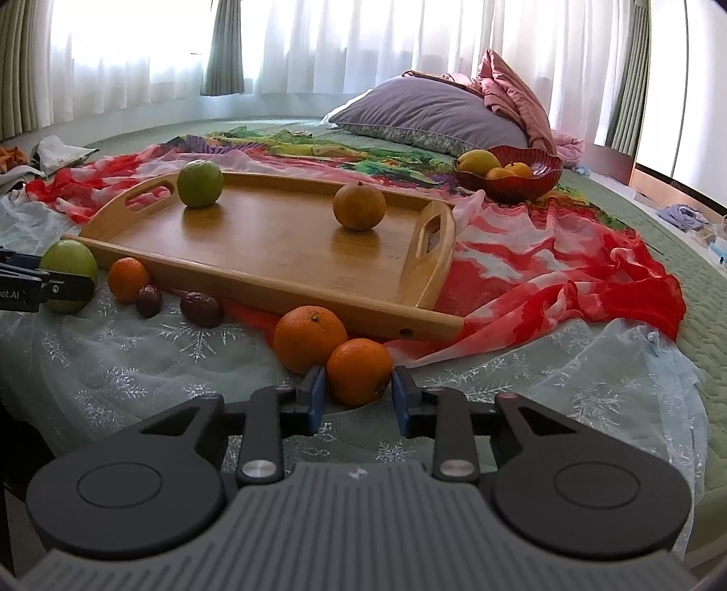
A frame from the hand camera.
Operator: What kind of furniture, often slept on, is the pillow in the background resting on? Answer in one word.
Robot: Bed
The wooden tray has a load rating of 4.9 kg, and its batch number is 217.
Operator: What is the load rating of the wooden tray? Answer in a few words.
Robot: 4.9 kg
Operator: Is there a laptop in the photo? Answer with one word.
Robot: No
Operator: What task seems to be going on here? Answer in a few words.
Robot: Picking up round fruit
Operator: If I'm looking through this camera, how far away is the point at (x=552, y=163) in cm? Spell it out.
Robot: Fifty-four centimetres.
